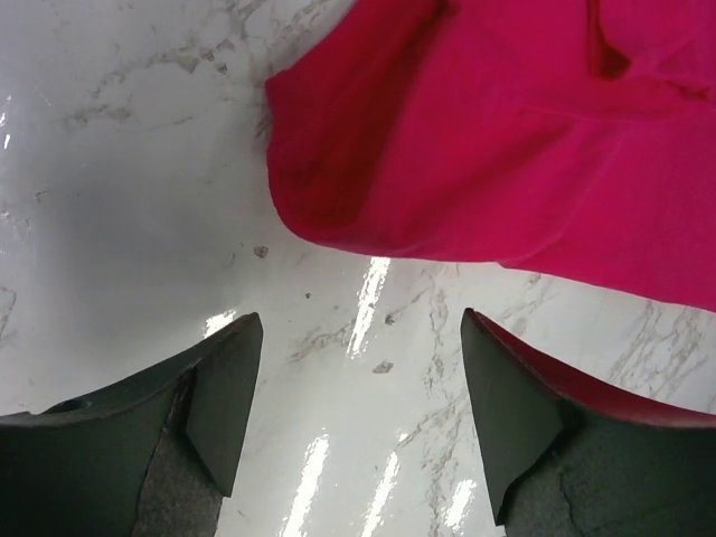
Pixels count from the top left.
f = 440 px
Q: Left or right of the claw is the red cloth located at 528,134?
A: My answer: right.
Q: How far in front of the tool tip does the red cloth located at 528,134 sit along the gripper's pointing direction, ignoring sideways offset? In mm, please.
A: Roughly 81 millimeters ahead of the tips.
